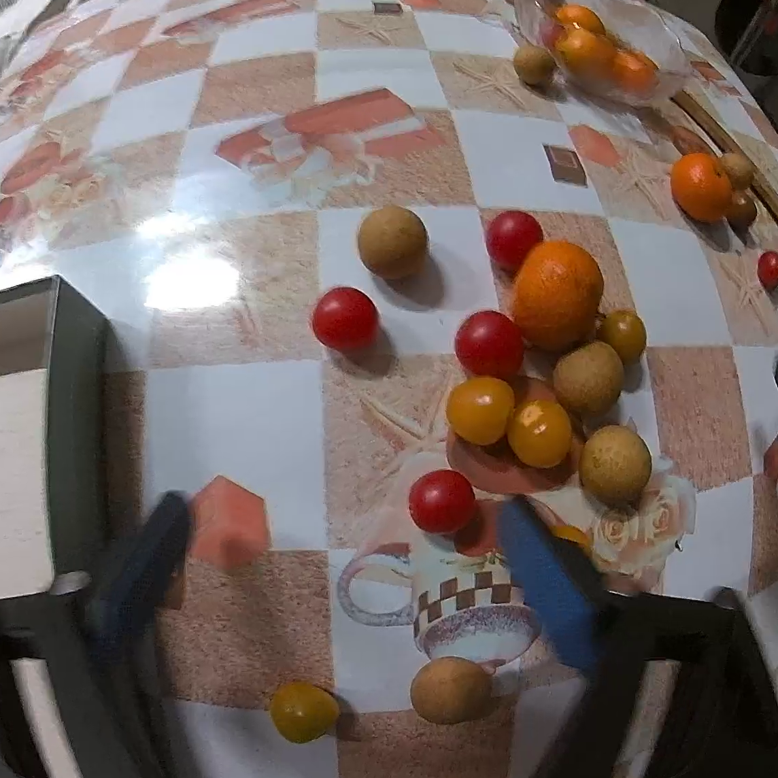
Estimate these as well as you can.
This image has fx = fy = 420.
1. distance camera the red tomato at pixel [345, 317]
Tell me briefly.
Roughly 0.130 m.
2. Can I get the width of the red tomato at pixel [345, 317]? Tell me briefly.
Looks like 0.021 m.
